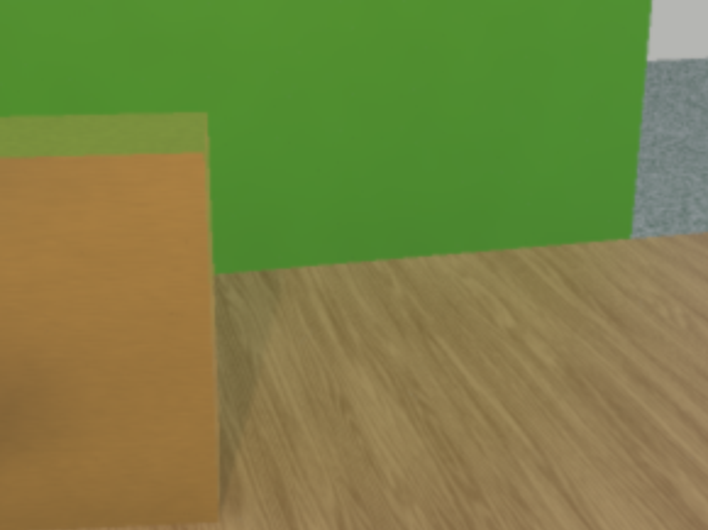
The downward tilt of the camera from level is 21 deg.
